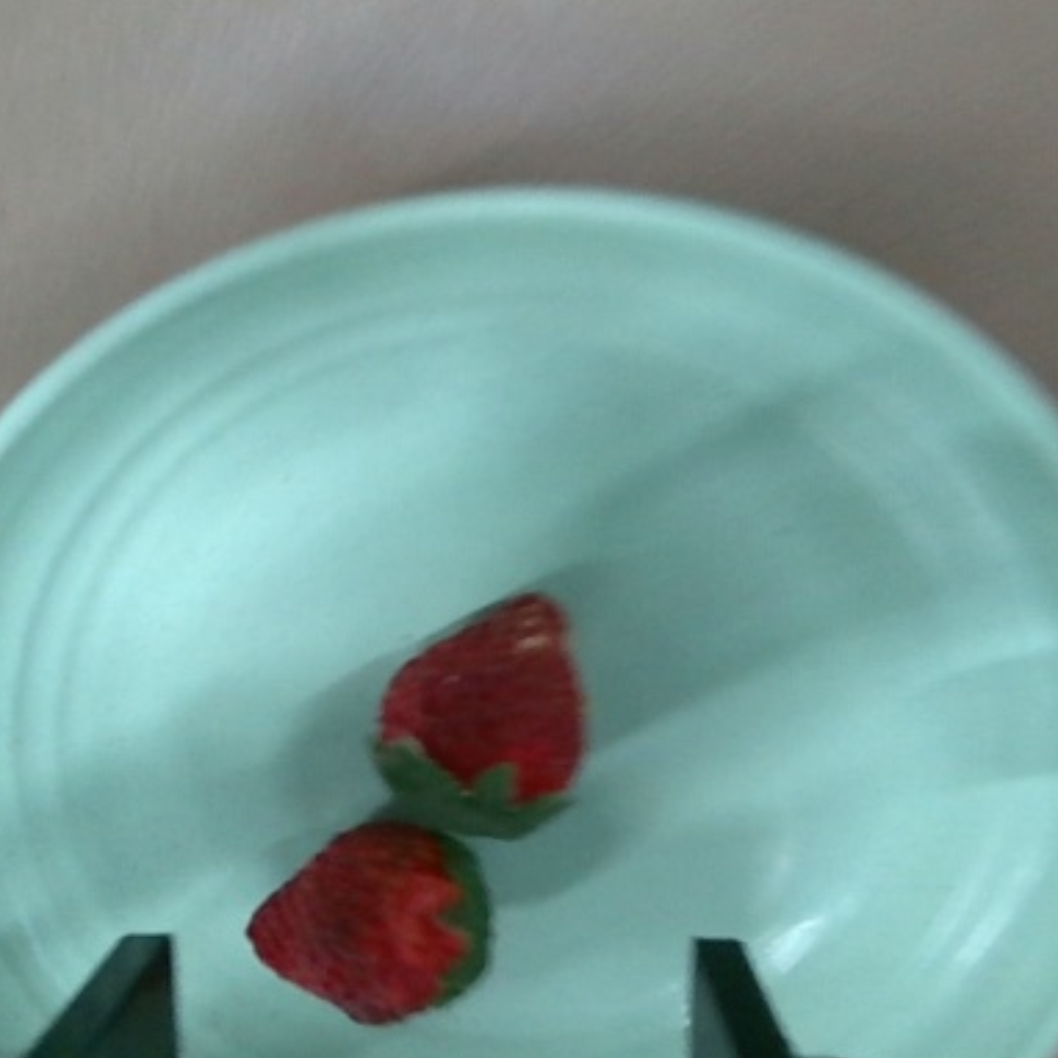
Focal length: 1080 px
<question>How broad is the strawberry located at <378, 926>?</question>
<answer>3.4 centimeters</answer>
